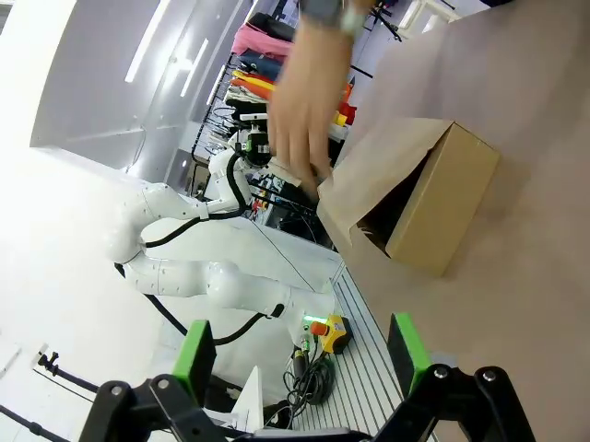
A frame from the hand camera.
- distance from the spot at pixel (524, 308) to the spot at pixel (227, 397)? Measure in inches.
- roughly 87.5 inches
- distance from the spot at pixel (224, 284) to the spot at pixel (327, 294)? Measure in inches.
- roughly 14.0 inches
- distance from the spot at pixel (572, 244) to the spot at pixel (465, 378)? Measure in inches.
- roughly 9.5 inches
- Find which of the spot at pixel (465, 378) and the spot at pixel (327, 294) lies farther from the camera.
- the spot at pixel (327, 294)
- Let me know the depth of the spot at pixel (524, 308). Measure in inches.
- roughly 10.4 inches
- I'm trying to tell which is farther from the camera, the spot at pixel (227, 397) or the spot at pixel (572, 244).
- the spot at pixel (227, 397)
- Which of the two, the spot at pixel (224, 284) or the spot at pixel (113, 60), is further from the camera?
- the spot at pixel (113, 60)
